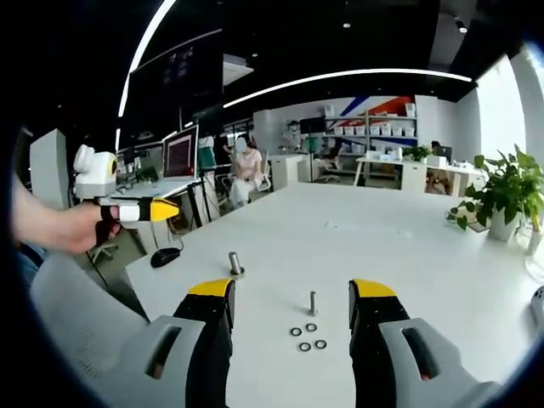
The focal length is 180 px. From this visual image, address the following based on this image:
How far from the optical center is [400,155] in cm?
267.7

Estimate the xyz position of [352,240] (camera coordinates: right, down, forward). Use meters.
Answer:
(0.193, 0.116, 0.504)

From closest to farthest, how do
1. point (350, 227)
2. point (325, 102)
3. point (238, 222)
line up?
point (350, 227)
point (238, 222)
point (325, 102)

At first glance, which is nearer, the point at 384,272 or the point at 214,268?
the point at 384,272

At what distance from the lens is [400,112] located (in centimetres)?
403.2

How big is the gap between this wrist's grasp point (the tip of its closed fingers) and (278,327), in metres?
0.21

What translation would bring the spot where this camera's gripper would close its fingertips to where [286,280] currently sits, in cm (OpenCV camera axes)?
(-1.5, 11.9, 24.7)

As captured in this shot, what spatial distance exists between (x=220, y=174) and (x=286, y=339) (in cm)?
330.3

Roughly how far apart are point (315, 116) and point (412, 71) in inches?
147.12

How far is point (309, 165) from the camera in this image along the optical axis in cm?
422.7

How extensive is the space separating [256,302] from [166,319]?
0.30 m

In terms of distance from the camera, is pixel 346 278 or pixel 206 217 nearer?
pixel 346 278

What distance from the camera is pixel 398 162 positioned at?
2454mm

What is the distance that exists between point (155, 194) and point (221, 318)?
730 mm

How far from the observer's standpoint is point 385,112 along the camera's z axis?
432.4 cm

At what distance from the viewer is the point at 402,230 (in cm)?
51.7

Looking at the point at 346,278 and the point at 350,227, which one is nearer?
the point at 346,278

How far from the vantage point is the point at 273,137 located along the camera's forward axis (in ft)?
20.56

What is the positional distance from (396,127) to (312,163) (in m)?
2.84

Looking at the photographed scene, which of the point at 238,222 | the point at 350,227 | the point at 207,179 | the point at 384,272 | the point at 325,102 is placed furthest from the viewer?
the point at 325,102

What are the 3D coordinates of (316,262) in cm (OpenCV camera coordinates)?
(7.2, 15.1, 43.0)

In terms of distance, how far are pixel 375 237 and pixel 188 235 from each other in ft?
2.16

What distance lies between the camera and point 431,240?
16.71 inches

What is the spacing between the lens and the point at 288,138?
224.21 inches

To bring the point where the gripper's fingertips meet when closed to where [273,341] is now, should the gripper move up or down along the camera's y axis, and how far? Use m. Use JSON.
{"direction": "down", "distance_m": 0.170}

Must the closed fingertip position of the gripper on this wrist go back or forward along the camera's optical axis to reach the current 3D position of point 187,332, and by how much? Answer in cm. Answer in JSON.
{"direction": "back", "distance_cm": 7.9}

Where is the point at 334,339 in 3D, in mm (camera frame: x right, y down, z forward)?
(75, 220, 218)
